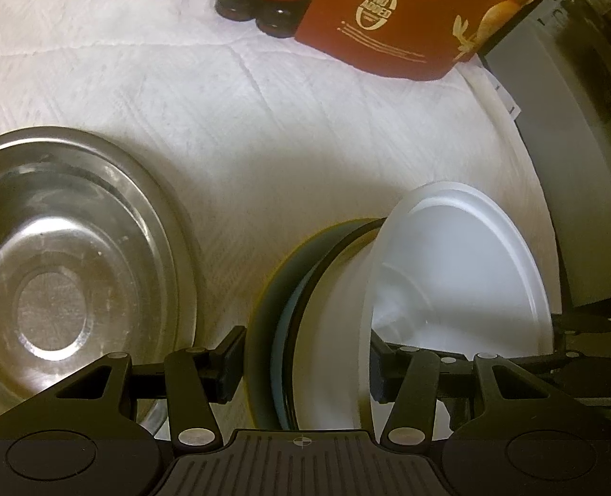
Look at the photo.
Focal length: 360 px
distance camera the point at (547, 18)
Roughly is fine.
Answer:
11 inches
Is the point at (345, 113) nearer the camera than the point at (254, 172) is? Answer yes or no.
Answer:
No
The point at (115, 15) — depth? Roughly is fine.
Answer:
9 inches
